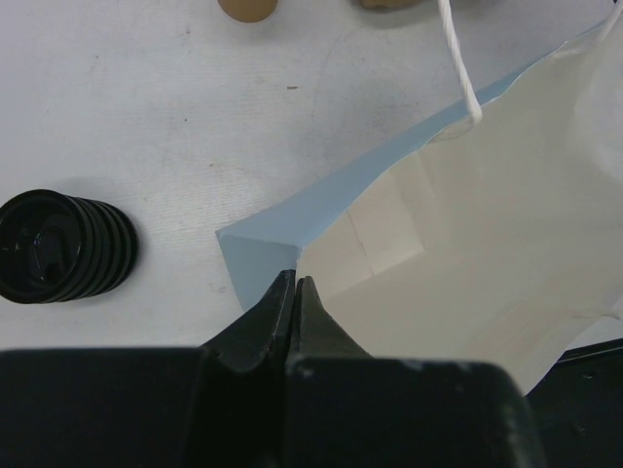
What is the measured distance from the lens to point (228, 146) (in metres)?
0.405

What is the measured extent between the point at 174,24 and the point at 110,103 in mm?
109

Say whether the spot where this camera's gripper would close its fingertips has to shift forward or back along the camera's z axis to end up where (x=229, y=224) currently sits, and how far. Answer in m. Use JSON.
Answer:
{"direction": "forward", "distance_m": 0.251}

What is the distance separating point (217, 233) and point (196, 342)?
0.113 meters

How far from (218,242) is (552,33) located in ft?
1.601

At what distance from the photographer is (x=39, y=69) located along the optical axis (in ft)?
1.238

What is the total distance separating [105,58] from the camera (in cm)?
38.9

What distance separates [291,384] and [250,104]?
414 mm

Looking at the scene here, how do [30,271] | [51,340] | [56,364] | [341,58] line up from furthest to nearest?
[341,58] → [51,340] → [30,271] → [56,364]

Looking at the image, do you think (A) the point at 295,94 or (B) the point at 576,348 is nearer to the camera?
(A) the point at 295,94

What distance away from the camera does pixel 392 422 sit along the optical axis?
2.9 cm

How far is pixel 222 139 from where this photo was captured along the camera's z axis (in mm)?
404

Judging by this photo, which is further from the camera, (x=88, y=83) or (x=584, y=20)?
(x=584, y=20)

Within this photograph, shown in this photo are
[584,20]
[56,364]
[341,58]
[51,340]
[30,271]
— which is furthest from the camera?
[584,20]

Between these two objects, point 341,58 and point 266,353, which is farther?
point 341,58

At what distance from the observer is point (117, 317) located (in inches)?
14.83

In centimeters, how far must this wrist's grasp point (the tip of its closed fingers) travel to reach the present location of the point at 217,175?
28.1

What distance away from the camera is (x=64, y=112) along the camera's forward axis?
379 mm

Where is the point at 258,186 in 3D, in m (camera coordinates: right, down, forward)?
(-0.054, -0.055, 0.408)

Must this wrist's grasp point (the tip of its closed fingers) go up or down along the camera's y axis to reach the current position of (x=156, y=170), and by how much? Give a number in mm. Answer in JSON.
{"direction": "up", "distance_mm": 87}

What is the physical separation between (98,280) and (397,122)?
1.136ft

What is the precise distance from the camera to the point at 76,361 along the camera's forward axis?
3.3 cm

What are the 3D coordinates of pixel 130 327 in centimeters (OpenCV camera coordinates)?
(-17.8, 8.8, 37.8)

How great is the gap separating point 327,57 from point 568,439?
526 mm

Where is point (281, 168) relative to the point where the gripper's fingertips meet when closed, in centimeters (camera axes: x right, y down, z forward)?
(-2.5, -9.3, 26.4)

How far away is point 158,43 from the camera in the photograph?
1.306ft

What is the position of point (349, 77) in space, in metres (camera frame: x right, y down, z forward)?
(0.046, -0.182, 0.432)
